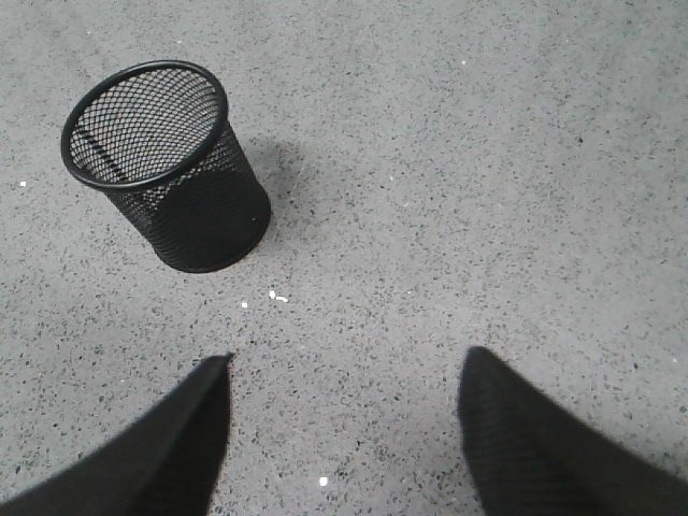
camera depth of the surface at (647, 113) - 35.0 cm.
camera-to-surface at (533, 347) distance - 28.2 cm.
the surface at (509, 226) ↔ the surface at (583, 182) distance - 5.6 cm.
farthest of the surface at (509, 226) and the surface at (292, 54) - The surface at (292, 54).
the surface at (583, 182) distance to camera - 33.0 cm.
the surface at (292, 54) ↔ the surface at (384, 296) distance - 23.3 cm.
